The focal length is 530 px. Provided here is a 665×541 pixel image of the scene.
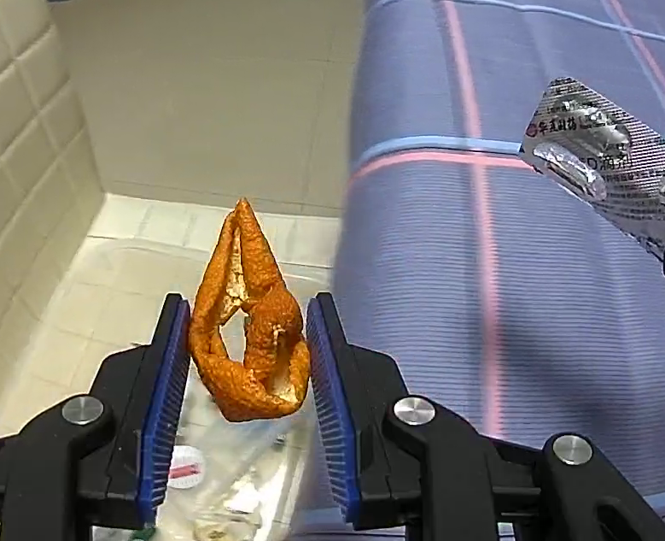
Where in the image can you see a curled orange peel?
(247,341)

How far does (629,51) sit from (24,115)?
516mm

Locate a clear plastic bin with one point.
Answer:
(181, 503)

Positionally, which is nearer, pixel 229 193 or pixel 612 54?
pixel 612 54

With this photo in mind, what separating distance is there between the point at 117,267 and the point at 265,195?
28.01 inches

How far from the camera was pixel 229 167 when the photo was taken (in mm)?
1285

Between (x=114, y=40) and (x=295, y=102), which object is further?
(x=114, y=40)

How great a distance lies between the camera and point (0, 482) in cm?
6.3

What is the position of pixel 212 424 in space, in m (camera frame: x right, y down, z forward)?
(-0.101, 0.138, 0.445)

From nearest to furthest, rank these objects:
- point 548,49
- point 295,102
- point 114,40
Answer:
point 548,49 < point 295,102 < point 114,40

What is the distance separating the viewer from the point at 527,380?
18.8 cm

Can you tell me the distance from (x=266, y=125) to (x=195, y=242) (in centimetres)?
86.7

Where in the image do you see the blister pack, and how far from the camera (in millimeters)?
[627, 161], 117 millimeters

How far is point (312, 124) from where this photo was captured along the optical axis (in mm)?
1393

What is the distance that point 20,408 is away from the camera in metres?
0.462

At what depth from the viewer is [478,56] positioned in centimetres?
30.2

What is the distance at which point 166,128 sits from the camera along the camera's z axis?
1.352 meters

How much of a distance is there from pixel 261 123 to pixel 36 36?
101.7cm

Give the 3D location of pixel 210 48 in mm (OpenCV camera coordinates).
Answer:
(-387, -718, 1572)

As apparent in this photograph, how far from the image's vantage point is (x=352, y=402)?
0.289ft
